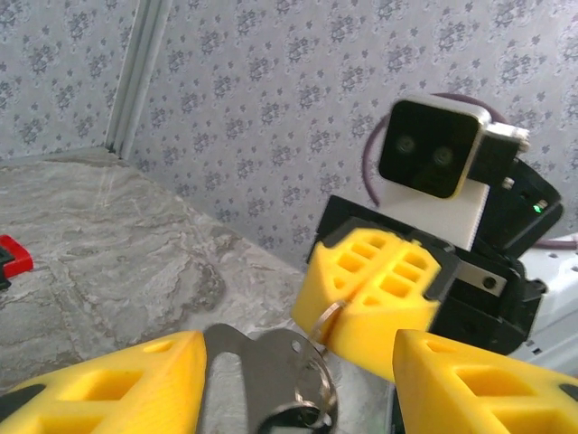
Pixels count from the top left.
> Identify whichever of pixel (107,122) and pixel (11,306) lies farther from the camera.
pixel (107,122)
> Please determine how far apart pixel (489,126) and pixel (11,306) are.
0.475 m
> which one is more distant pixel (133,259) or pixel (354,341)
pixel (133,259)
